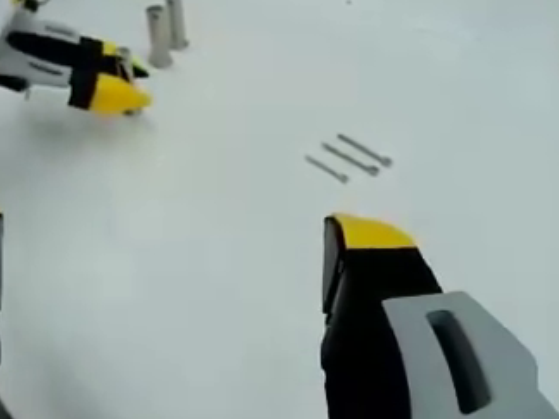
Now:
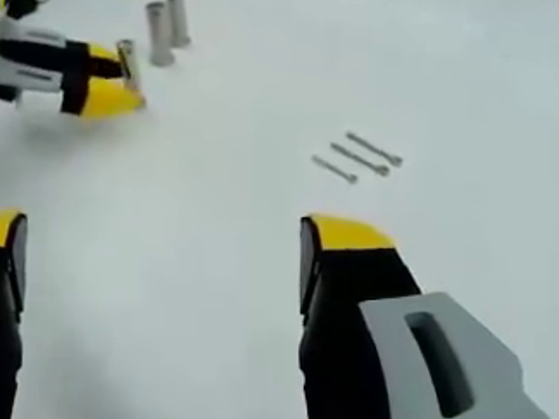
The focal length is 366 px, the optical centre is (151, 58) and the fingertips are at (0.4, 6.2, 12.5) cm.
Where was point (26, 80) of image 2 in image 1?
[37, 73]
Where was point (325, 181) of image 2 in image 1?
[319, 181]
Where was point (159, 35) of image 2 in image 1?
[158, 38]
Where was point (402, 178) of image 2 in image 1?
[392, 178]
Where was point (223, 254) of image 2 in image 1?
[223, 249]
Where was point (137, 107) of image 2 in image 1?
[143, 104]
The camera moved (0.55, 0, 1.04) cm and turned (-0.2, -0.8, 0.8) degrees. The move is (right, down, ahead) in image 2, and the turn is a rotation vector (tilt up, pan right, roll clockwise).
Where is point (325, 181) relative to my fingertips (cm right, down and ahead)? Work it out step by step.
Same point in image 1: (319, 181)
Lens distortion: too large to triangulate
Estimated depth ~ 22.1 cm
Right of the camera ~ 11.9 cm
Down from the camera ~ 8.5 cm
From the fingertips = (right, down, depth) - fingertips = (11.9, 8.5, 22.1) - (0.4, 6.2, 12.5) = (11.5, 2.3, 9.6) cm
Between the fingers? no
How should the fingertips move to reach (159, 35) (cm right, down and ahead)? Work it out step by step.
Same point in image 1: (158, 38)
Lens distortion: small
With the camera's turn undone = (158, 38) rotated by (0.2, 0.8, -0.8) degrees = (163, 37)
Parallax in x = 163 - 159 = 4 px, too small to triangulate
Estimated depth ~ 36.3 cm
Right of the camera = (x - centre x) * depth / focal length = (159 - 151) * 36.3 / 366 = 0.8 cm
Down from the camera = (y - centre y) * depth / focal length = (35 - 58) * 36.3 / 366 = -2.3 cm
From the fingertips = (right, down, depth) - fingertips = (0.8, -2.3, 36.3) - (0.4, 6.2, 12.5) = (0.4, -8.5, 23.8) cm
Between the fingers? no
